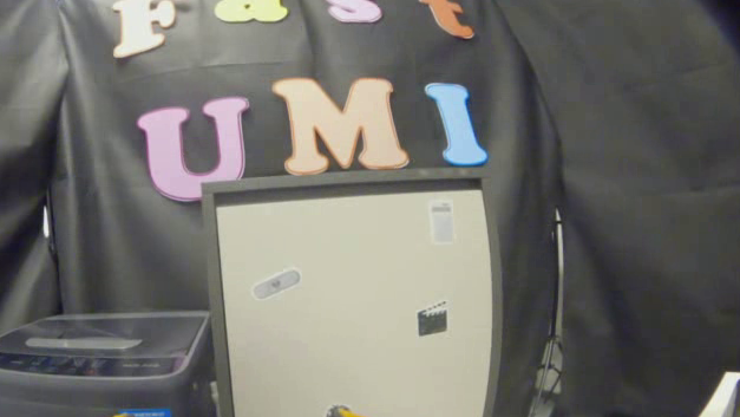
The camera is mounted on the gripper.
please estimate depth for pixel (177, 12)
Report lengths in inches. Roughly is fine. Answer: 38
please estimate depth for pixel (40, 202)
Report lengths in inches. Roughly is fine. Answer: 28
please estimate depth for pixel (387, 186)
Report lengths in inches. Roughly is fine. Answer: 18
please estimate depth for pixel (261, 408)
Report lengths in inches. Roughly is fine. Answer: 14
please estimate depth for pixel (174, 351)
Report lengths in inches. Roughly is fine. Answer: 16
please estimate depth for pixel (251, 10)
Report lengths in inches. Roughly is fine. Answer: 40
